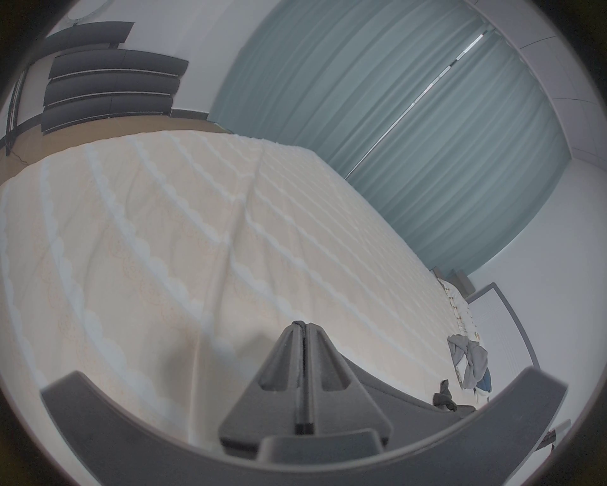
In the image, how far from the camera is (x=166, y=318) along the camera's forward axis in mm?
102

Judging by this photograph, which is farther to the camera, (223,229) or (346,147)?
(346,147)

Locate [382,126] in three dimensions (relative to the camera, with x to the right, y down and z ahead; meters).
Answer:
(0.645, -0.932, 1.055)

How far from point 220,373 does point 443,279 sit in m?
2.039

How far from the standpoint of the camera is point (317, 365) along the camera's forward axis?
0.195 feet

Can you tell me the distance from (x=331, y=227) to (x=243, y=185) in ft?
0.742

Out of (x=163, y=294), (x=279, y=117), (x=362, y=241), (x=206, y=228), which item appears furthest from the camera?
(x=279, y=117)

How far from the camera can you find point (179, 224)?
0.163 metres

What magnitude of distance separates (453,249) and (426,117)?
4.117ft

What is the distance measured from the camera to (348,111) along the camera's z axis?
109.0 cm

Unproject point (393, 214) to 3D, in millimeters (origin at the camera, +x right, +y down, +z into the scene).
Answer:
(808, -254, 1319)

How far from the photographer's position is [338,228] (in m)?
0.427

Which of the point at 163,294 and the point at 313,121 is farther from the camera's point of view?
the point at 313,121

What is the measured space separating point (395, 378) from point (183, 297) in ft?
1.075

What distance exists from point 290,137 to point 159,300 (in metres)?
1.613

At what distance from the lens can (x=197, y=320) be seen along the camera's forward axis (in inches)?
4.65

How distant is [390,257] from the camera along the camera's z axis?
0.573 meters

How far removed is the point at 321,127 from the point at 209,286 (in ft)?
4.961

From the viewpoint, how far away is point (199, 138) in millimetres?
288

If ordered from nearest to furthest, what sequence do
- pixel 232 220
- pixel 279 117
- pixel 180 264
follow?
pixel 180 264
pixel 232 220
pixel 279 117

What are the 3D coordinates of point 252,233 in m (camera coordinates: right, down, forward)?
(-0.070, -0.014, 0.227)

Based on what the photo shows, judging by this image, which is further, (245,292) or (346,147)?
(346,147)

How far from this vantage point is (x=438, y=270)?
140.3 cm
